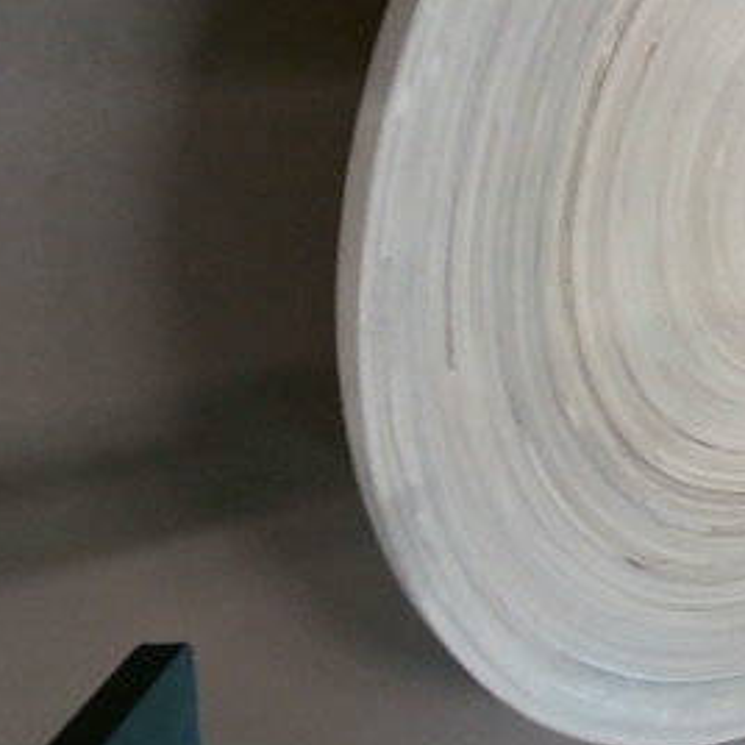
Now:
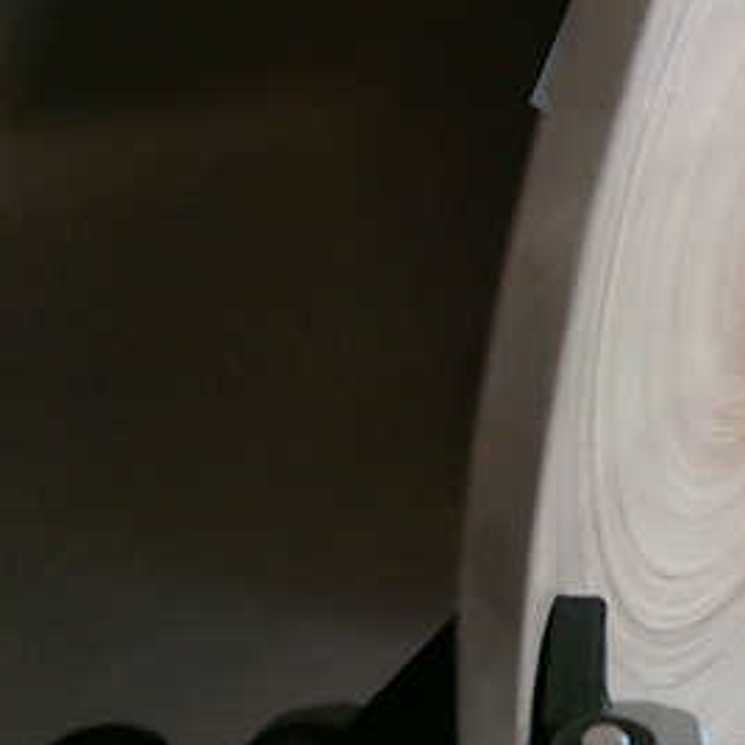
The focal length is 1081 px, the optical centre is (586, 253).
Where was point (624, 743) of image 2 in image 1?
on the gripper
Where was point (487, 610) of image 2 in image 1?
moved
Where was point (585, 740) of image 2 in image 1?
on the gripper
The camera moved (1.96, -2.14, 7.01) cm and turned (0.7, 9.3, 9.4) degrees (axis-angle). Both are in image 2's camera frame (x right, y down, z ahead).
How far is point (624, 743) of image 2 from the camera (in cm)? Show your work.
Same point in image 1: it moves with the camera, so can't triangulate
Estimated depth ≈ 11.7 cm
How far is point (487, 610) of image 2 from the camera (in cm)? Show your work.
Same point in image 1: it moved, so can't triangulate
Estimated depth ≈ 11.8 cm
